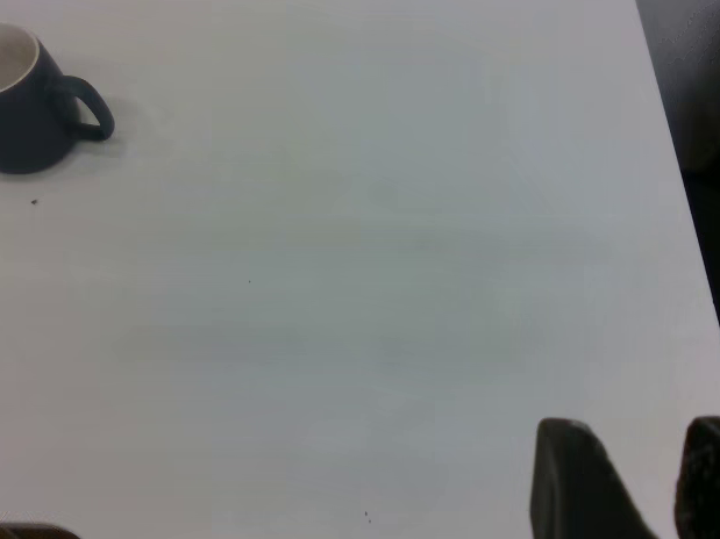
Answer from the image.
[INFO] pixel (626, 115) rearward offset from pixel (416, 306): 4 inches.
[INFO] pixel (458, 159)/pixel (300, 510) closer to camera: Pixel (300, 510).
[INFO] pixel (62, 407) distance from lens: 19 inches.
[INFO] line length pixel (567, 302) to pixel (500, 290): 2 inches.
